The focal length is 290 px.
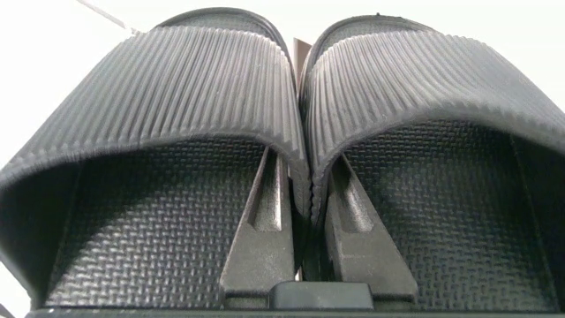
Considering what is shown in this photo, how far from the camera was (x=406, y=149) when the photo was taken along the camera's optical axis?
0.127 m

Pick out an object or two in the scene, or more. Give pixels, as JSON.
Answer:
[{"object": "black slippers", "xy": [212, 97]}]

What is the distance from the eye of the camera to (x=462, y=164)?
0.419 feet

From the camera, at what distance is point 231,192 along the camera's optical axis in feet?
0.344

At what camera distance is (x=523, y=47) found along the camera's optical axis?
12.52 inches

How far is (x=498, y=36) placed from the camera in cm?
32.5

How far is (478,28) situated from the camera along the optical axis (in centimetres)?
32.9

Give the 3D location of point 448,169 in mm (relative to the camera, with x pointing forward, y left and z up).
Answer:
(128, -75, -5)

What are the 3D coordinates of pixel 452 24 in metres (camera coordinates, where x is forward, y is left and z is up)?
(0.334, -0.201, 0.156)

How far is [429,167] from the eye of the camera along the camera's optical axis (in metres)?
0.128

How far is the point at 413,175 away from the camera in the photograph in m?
0.122
